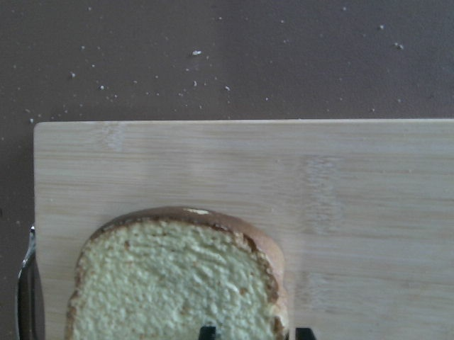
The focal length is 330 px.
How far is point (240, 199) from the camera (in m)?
0.166
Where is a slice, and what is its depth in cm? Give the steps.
Position in the image: (163, 273)
Endpoints: (76, 273), (282, 273)
Span in pixels = 282 - 76 = 206 px
Actual span ≈ 10.2 cm
Distance = focal length · actual span / span in pixels = 330 · 10.2 / 206 = 16.3 cm
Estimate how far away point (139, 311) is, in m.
0.159
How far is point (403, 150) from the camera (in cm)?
14.9
